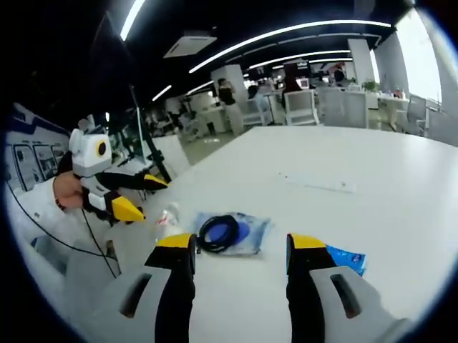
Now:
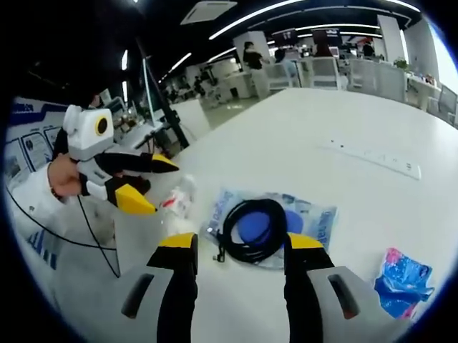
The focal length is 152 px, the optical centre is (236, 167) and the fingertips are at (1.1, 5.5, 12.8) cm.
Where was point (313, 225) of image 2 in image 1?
[255, 230]
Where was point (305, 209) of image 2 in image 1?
[251, 221]
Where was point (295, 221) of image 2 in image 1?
[244, 228]
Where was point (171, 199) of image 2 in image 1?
[162, 218]
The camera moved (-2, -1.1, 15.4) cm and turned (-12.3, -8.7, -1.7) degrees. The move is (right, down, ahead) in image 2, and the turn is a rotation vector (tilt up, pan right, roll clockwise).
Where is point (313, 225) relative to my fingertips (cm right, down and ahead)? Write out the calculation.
In image 1: (255, 230)
Lens distortion: too large to triangulate
Depth: about 19.3 cm
Right of the camera: about 11.4 cm
Down from the camera: about 8.6 cm
Offset = (right, down, depth) - fingertips = (11.4, 8.6, 19.3) - (1.1, 5.5, 12.8) = (10.3, 3.1, 6.5) cm
Would closing now pinch that exact spot? no
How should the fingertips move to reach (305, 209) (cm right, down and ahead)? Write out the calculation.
In image 1: (251, 221)
Lens distortion: too large to triangulate
Depth: about 22.0 cm
Right of the camera: about 11.1 cm
Down from the camera: about 6.8 cm
Offset = (right, down, depth) - fingertips = (11.1, 6.8, 22.0) - (1.1, 5.5, 12.8) = (10.0, 1.3, 9.2) cm
Would closing now pinch that exact spot? no
